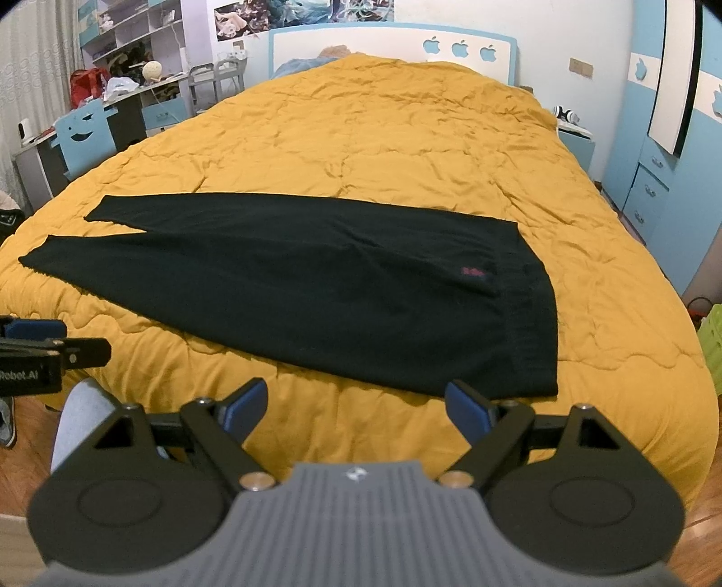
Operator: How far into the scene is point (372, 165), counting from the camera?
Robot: 28.9 inches
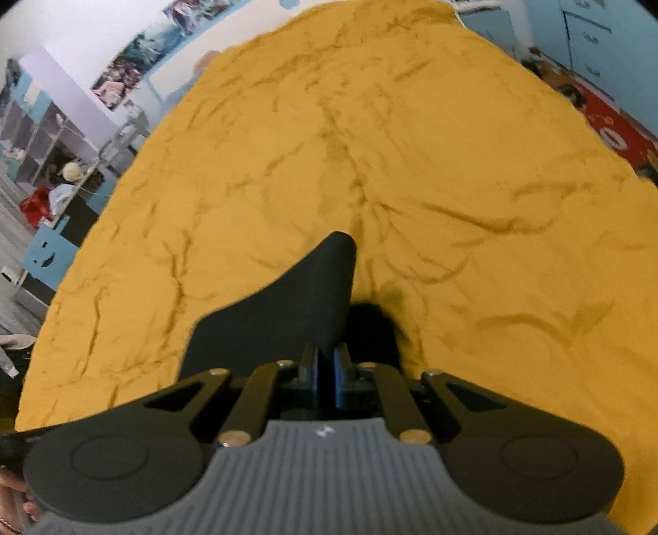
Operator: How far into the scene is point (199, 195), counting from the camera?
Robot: 25.2 inches
